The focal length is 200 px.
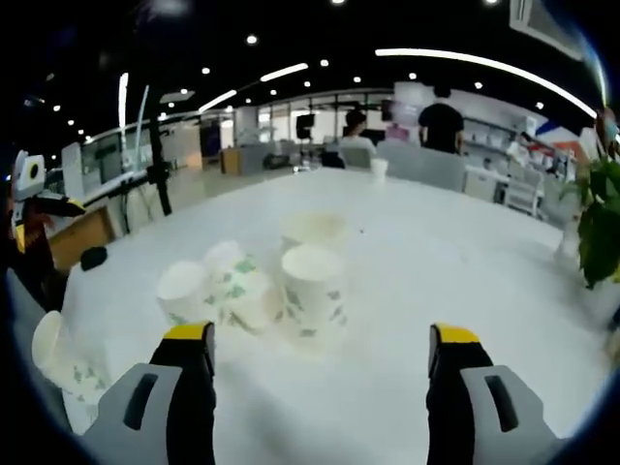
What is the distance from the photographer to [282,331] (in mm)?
208

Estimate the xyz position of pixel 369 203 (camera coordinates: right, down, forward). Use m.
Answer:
(0.153, -0.091, 0.600)

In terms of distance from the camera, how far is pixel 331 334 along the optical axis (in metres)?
0.191

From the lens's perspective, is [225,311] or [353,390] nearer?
[353,390]

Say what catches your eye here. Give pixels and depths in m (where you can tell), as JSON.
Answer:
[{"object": "lone cup", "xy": [53, 354]}, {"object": "tripod", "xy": [155, 145], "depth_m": 0.501}]

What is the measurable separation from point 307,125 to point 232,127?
9.566 ft

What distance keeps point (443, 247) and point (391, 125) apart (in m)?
3.033

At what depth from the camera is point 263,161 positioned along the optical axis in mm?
5817

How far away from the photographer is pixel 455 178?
2.611ft

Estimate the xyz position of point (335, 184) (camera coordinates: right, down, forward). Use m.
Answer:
(0.069, -0.199, 0.808)

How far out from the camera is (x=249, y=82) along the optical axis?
442.6cm

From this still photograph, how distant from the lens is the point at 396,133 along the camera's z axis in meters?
2.743

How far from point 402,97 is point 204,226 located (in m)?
5.817

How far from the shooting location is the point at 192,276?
0.162m

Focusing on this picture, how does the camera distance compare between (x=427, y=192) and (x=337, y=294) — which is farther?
(x=427, y=192)

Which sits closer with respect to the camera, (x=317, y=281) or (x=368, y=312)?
(x=317, y=281)

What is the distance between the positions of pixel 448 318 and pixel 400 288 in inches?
3.31

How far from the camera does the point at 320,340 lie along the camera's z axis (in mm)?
191
